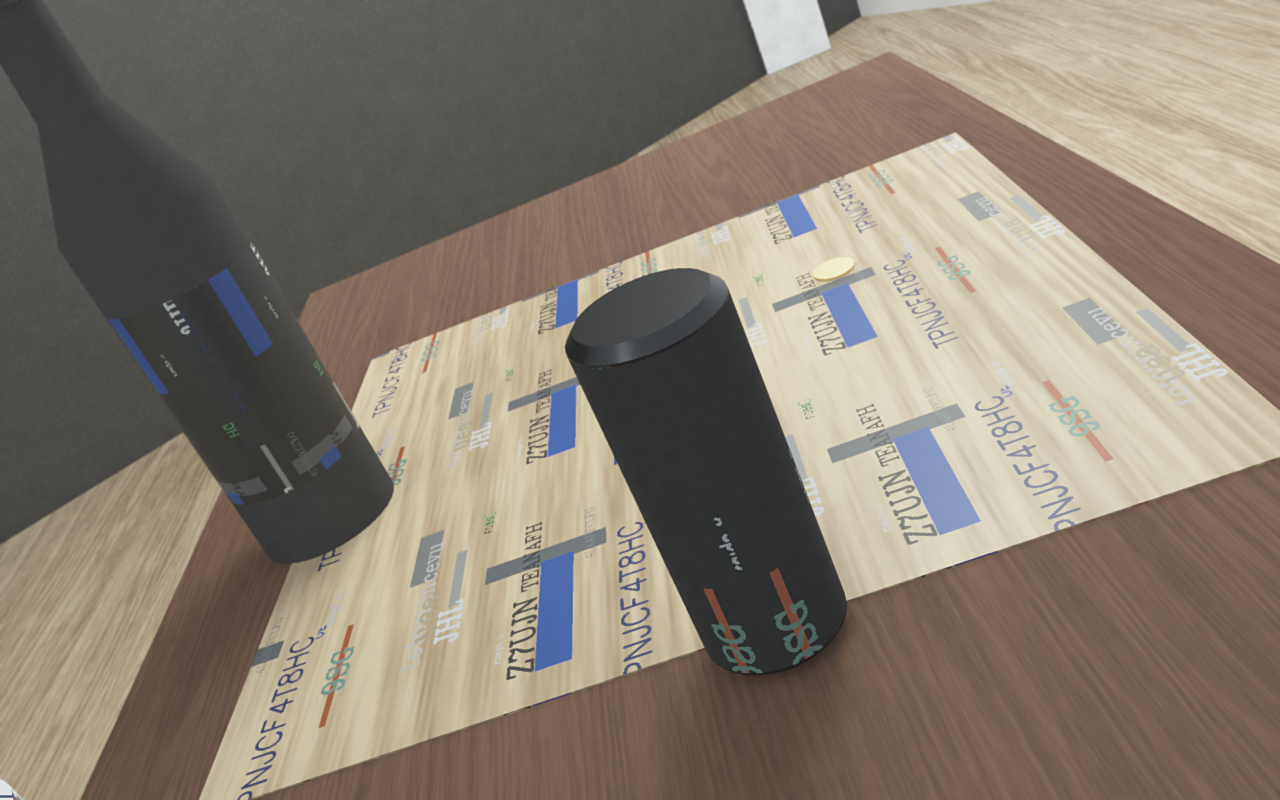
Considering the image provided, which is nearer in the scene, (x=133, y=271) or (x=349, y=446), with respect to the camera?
(x=133, y=271)

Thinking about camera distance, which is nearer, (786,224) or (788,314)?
(788,314)

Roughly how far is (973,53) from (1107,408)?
2.70 meters

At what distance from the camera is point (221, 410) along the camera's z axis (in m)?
0.53

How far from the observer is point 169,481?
97.10 inches

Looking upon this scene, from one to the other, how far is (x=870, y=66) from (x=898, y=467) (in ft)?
1.93

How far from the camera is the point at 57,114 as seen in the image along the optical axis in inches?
19.02

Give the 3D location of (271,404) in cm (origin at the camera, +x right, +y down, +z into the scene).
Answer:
(-17.8, 0.2, 53.6)

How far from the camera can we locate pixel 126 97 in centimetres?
249.6

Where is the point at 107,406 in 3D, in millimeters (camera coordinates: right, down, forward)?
(-1246, 15, 2601)

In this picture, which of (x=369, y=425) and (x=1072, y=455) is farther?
(x=369, y=425)

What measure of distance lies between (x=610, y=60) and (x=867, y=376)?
281.9 centimetres

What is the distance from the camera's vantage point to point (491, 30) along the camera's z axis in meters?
2.95

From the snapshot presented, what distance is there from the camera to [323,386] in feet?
1.84

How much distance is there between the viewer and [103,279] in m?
0.50

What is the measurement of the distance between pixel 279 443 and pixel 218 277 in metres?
0.09

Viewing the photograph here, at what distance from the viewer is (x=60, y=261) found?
8.160 ft
